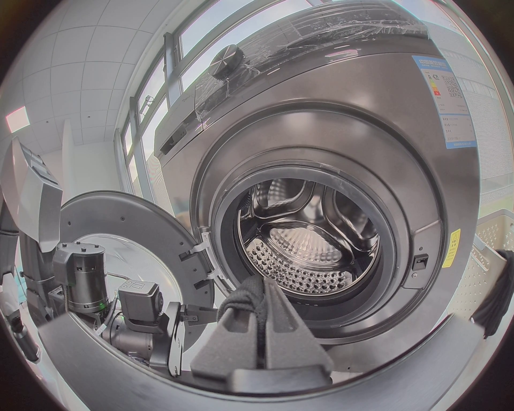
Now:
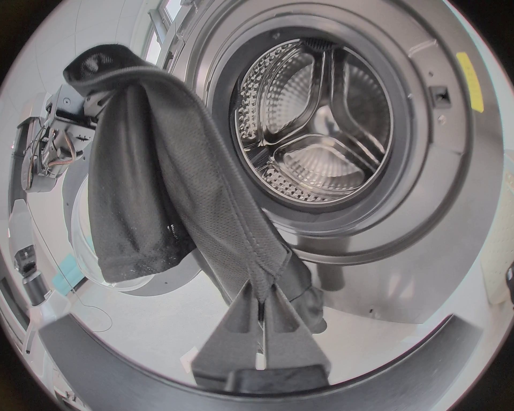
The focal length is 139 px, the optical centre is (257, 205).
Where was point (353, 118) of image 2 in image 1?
[340, 213]
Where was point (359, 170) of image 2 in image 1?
[339, 250]
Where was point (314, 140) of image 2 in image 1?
[303, 225]
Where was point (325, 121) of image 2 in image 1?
[315, 209]
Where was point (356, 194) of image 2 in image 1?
[341, 294]
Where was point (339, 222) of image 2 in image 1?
[327, 321]
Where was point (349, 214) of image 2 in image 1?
[336, 318]
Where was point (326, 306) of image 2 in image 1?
hidden
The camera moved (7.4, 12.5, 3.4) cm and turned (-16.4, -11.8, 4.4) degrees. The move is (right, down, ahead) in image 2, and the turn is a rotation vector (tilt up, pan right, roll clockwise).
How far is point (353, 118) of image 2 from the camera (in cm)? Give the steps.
Match in image 1: (340, 213)
Lens distortion: too large to triangulate
Depth: about 30.0 cm
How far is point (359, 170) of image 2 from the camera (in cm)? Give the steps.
Match in image 1: (339, 250)
Lens distortion: too large to triangulate
Depth: about 36.9 cm
